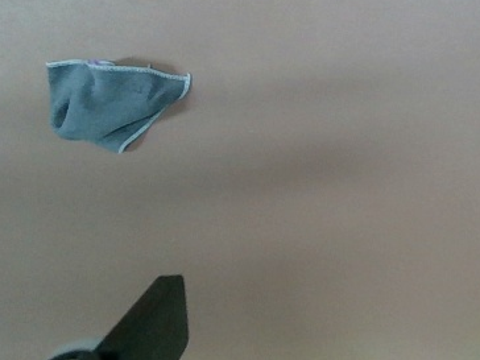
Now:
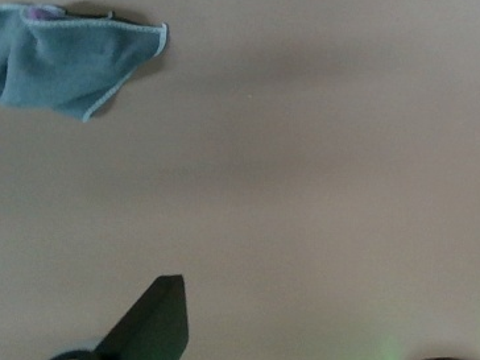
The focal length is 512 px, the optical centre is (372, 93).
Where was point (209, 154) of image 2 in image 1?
[217, 182]
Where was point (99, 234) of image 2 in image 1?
[120, 258]
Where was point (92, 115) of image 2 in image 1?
[126, 148]
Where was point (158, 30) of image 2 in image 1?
[184, 78]
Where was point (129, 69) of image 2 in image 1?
[160, 107]
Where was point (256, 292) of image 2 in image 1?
[251, 315]
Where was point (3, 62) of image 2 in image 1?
[65, 102]
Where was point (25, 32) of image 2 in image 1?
[87, 74]
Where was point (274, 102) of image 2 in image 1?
[271, 135]
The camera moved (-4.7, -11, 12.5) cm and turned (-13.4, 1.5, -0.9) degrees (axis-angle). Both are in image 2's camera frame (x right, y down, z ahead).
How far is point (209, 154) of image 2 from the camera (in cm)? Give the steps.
In image 1: (217, 182)
Lens distortion: small
Without the rotation = (217, 182) rotated by (13.4, -1.5, 0.9) degrees = (204, 59)
Shift in y = 59 - 154 = -95 px
Pixels from centre = 59 - 93 = -34 px
Depth = (focal length * move down - pixels from centre * move ahead) / shift = (512 * (-11) - (-34) * 12.5) / (-95) = (-5632 - (-425)) / (-95) = -5207 / (-95) = 54.8 cm
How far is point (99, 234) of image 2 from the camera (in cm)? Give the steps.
In image 1: (120, 258)
Lens distortion: small
Without the rotation = (120, 258) rotated by (13.4, -1.5, 0.9) degrees = (113, 130)
Shift in y = 130 - 234 = -104 px
Pixels from centre = 130 - 93 = 37 px
Depth = (focal length * move down - pixels from centre * move ahead) / shift = (512 * (-11) - 37 * 12.5) / (-104) = (-5632 - 462.5) / (-104) = -6094.5 / (-104) = 58.6 cm
